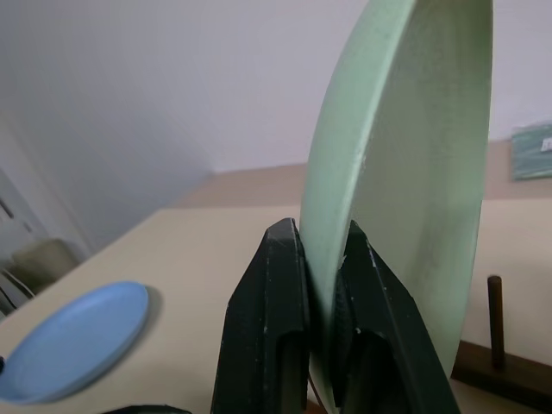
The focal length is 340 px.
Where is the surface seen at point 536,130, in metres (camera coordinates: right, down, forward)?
(0.372, -0.108, 0.475)

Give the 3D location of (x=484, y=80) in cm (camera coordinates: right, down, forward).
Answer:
(10.5, -6.3, 16.8)

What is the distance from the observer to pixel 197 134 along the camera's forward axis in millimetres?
851

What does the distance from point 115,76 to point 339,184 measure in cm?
96.1

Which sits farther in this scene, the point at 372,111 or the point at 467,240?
the point at 467,240

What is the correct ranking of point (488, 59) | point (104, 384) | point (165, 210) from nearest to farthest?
1. point (488, 59)
2. point (104, 384)
3. point (165, 210)

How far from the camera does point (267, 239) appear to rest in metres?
0.073

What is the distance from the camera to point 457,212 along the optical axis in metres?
0.188

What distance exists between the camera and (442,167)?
0.181 meters

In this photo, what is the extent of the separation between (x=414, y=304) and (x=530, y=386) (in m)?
0.218

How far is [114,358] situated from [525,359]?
38.1cm

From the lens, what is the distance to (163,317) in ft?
1.406

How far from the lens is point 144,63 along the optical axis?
80.9 cm

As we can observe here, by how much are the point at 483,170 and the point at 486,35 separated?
0.070 m

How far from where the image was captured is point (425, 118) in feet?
0.530

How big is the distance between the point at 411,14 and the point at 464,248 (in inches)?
6.47

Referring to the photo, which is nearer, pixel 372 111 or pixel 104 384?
pixel 372 111

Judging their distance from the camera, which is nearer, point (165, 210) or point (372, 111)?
point (372, 111)

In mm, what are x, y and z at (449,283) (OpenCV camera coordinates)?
(100, 43, 190)

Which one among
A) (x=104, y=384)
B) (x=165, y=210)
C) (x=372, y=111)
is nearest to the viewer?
(x=372, y=111)

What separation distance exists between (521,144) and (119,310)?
0.602m

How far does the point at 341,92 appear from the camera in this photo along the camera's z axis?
2.68 inches

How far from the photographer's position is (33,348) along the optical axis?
45.1 centimetres
